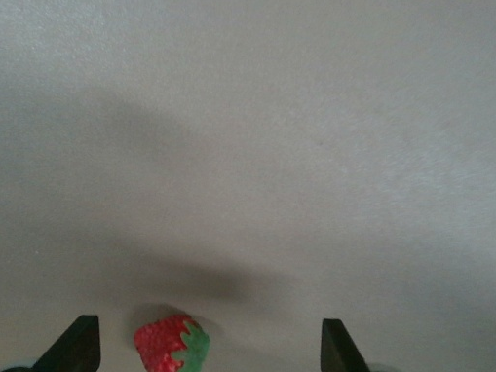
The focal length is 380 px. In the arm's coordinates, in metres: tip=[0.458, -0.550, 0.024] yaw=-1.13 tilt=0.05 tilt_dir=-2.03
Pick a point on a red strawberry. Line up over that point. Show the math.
Red strawberry: at (171, 344)
Where the gripper would land: (213, 311)
Error right in the picture ≈ -0.020 m
Error up in the picture ≈ -0.006 m
Picture right, in the arm's axes = (cos(yaw), sin(yaw)) = (cos(-1.13), sin(-1.13)) = (0.427, -0.904)
Picture up, in the arm's axes = (-sin(yaw), cos(yaw)) = (0.904, 0.427)
Move = error right * picture right + error up * picture up = -0.020 * (0.427, -0.904) + (-0.006) * (0.904, 0.427) = (-0.014, 0.016) m
New position = tip + move = (0.458, -0.550) + (-0.014, 0.016) = (0.444, -0.534) m
Length of the move = sqrt((-0.014)^2 + 0.016^2) = 0.021 m
Lined up before moving (within 0.02 m)? 0.021 >= 0.02, so no
